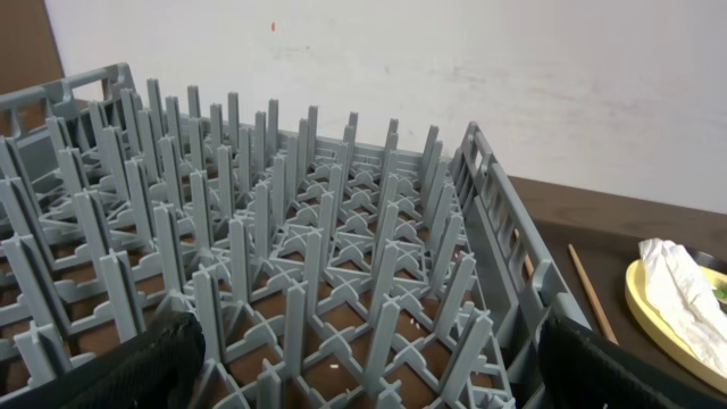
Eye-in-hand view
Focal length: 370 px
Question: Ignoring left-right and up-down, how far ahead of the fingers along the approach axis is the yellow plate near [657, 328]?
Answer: In the gripper's forward direction, the gap from the tips to the yellow plate near [657, 328] measures 6.9 in.

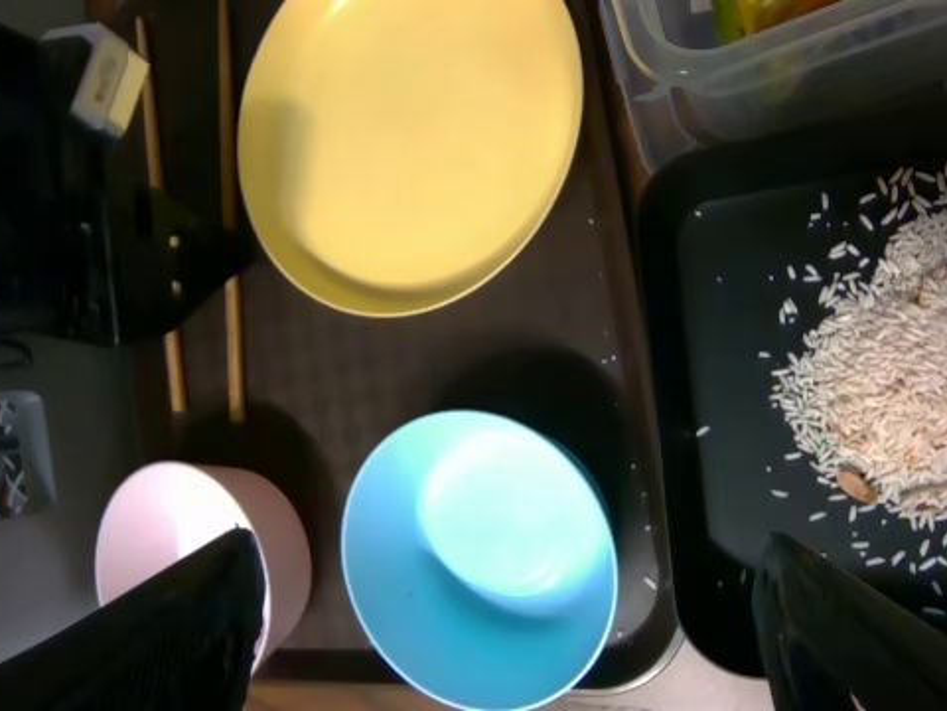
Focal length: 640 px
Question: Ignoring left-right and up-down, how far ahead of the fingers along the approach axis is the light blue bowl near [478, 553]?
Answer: In the gripper's forward direction, the gap from the tips to the light blue bowl near [478, 553] measures 6.3 in.

